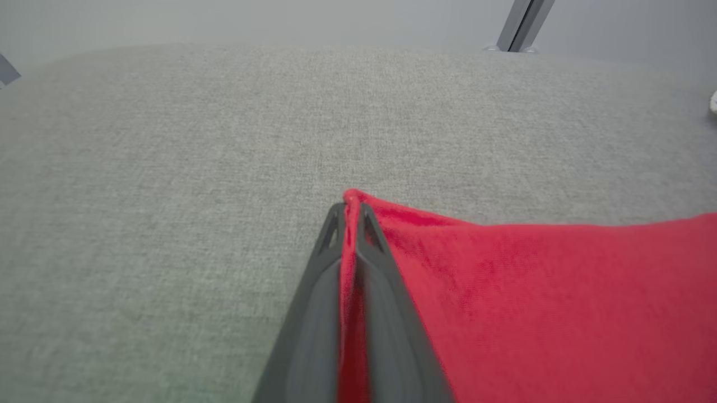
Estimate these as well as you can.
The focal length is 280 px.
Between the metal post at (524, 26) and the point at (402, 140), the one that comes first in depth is the point at (402, 140).
